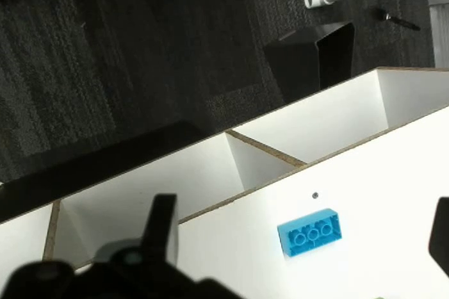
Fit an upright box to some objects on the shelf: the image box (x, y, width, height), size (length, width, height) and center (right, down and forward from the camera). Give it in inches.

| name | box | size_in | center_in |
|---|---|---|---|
| blue toy brick | [277, 209, 65, 48] | [2.7, 1.5, 0.7] | [3.7, 3.6, 20.3] |

